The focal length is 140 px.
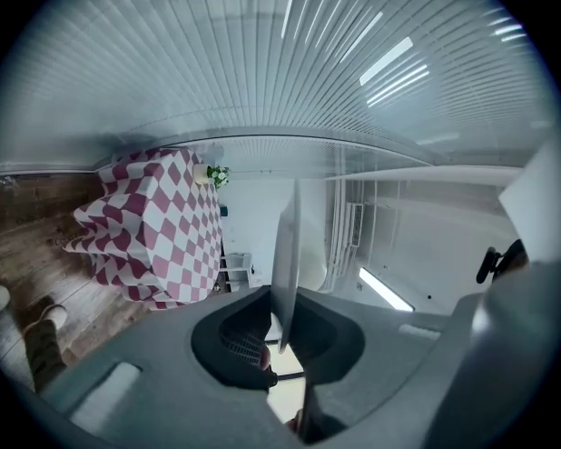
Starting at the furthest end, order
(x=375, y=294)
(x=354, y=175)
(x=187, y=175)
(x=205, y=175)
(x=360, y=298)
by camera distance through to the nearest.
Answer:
1. (x=360, y=298)
2. (x=375, y=294)
3. (x=354, y=175)
4. (x=205, y=175)
5. (x=187, y=175)

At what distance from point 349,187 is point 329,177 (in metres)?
0.646

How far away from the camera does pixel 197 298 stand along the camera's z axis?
562mm

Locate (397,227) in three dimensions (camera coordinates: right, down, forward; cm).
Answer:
(212.2, 7.1, 207.0)

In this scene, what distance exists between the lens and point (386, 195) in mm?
2284

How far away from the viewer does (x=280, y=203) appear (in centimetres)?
299.1

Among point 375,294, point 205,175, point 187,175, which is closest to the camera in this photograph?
point 187,175

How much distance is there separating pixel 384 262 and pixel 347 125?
2.886 meters

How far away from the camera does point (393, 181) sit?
209.1cm

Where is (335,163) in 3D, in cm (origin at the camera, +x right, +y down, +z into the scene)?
(51.9, -57.4, 117.3)

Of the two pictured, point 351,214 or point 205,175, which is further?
point 351,214

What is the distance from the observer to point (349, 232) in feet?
9.353

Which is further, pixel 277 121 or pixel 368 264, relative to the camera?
pixel 368 264

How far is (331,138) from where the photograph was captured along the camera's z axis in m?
0.563

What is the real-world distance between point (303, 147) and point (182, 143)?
0.629m

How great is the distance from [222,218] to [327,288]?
3269 millimetres

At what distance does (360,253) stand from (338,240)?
65.2cm

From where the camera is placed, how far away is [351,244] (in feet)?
9.013

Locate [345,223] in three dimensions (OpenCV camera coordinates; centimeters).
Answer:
(143.5, -2.5, 287.4)

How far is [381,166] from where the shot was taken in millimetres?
1125

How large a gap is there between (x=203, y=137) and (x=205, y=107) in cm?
22.2

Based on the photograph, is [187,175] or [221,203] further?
[221,203]

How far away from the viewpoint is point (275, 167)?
144.9 centimetres
